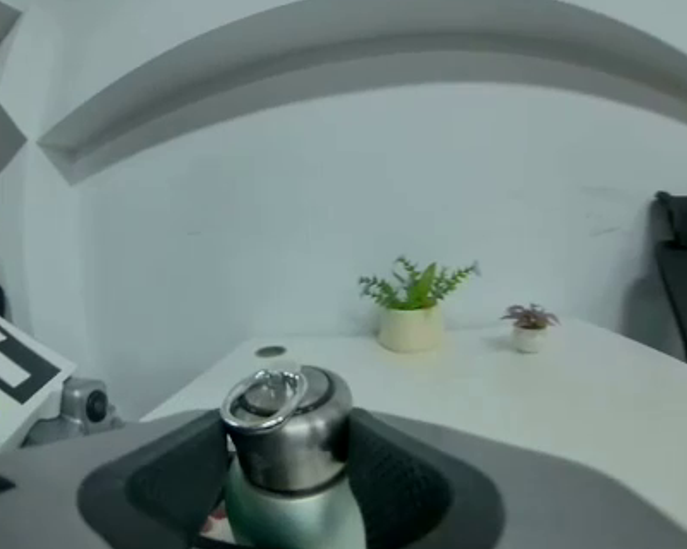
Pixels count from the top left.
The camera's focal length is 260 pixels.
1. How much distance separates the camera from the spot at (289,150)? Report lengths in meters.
About 0.571m
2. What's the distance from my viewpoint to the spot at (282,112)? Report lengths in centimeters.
About 56.3cm
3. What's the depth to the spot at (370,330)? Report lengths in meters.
About 0.598m
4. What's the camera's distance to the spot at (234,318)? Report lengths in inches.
About 24.0in
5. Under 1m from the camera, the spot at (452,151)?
Yes
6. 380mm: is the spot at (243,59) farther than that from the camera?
Yes
